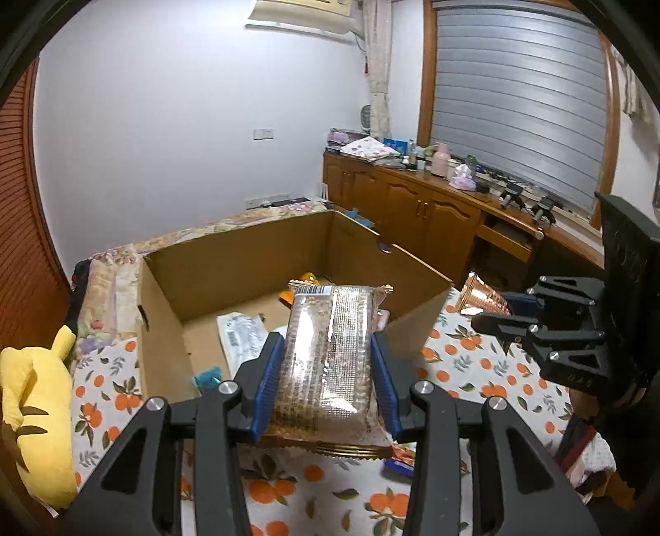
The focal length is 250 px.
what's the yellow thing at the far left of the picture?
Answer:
it's a yellow plush toy with brown stripes on its back.
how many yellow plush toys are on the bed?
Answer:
just one
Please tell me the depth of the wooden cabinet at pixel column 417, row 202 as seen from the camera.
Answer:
59.4 inches, roughly.
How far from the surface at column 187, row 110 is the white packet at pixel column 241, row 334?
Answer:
roughly 73.3 inches
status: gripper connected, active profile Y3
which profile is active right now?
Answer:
the active profile is Y3.
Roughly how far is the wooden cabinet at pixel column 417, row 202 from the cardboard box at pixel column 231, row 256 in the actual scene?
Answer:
That's roughly 56.3 inches.
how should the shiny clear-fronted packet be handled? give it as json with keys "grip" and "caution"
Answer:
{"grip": "hold it gently by both sides", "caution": "don't squeeze hard, the wrapper could tear or the contents could get crushed"}
